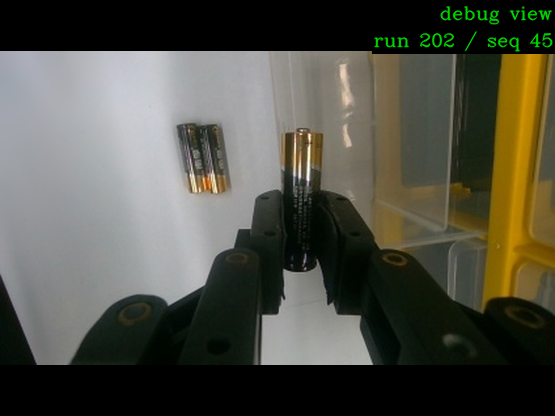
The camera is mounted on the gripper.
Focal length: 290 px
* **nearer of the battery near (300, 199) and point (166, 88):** battery near (300, 199)
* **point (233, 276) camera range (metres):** 0.061
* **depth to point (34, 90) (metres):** 0.186
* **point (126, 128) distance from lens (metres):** 0.200
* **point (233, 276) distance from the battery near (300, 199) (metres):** 0.036
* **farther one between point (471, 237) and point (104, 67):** point (104, 67)
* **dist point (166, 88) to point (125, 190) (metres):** 0.080
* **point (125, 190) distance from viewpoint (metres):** 0.209
